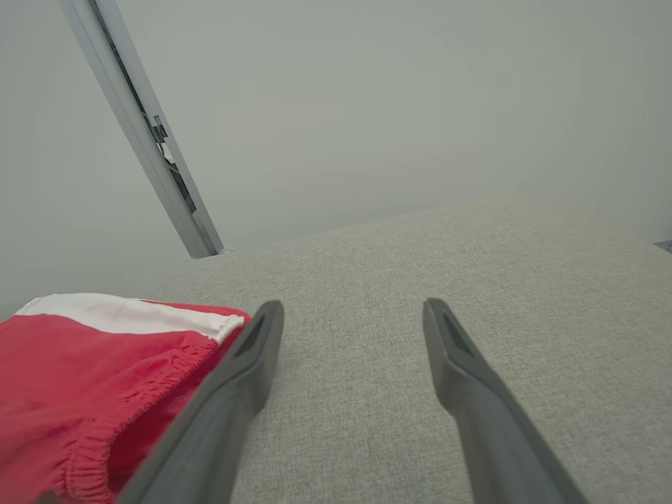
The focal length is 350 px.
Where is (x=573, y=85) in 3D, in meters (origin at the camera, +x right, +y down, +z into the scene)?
(0.389, -0.274, 0.543)

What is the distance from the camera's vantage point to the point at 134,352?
20.9cm

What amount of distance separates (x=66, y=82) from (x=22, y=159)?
16.5 centimetres

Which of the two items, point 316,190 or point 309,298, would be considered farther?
point 316,190

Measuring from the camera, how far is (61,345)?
24.4 centimetres

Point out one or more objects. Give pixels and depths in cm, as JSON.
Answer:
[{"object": "garment", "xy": [40, 392], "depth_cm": 20.7}, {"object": "slanted metal rail", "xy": [138, 126], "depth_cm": 57.3}]

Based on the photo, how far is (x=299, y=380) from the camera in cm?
19.7

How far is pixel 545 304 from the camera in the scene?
21.5 cm

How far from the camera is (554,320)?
0.20 m

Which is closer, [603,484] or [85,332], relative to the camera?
[603,484]

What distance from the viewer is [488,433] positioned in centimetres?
6.5

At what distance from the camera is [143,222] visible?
65.3 centimetres

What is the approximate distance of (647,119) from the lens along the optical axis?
22.28 inches

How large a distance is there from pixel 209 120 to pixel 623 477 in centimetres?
63.1

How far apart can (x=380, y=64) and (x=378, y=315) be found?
17.82 inches

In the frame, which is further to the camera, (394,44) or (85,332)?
(394,44)

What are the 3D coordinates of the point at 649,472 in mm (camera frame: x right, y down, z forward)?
(121, 85, 123)

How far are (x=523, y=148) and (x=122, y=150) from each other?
2.274 feet
